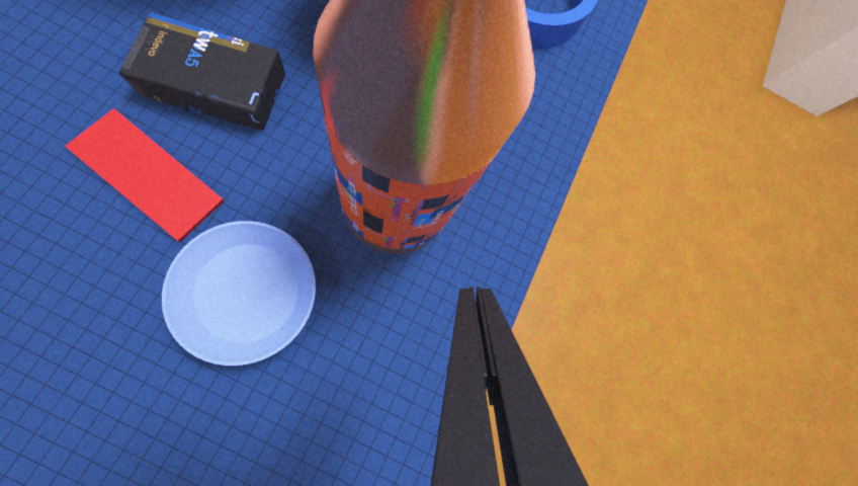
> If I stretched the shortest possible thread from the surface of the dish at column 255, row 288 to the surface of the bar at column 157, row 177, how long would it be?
Roughly 0.6 inches.
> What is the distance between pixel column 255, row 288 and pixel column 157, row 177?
Roughly 3.5 inches.
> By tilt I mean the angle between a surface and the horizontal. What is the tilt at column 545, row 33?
Roughly 90°.
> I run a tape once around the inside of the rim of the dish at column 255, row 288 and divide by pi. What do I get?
Roughly 3.0 inches.
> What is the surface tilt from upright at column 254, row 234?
Roughly 44°.
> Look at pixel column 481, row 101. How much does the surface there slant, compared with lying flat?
Roughly 61°.
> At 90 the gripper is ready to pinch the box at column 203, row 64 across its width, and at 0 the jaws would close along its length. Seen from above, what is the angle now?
Roughly 14°.
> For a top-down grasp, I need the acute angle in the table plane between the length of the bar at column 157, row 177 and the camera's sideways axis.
Roughly 39°.
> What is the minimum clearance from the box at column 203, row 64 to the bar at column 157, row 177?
Roughly 0.6 inches.
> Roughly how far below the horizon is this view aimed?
Roughly 74°.
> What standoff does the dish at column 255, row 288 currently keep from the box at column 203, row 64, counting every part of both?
Roughly 2.5 inches.
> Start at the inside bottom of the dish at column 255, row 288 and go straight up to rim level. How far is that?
Roughly 0.4 inches.
